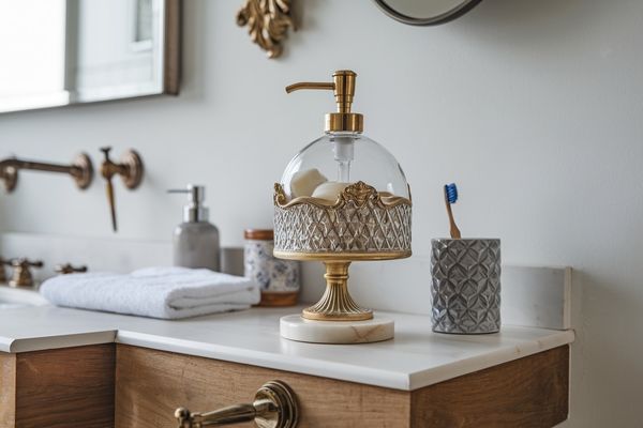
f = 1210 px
Measured along its longest side, the glass dome soap dispenser seen at <341, 217> is about 32 cm.
End to end, the clear glass dome seen at <342, 168> spans about 14 cm.
Looking at the gray textured cup seen at <465, 286> and the soap dispenser pump seen at <196, 233>, the one further back is the soap dispenser pump.
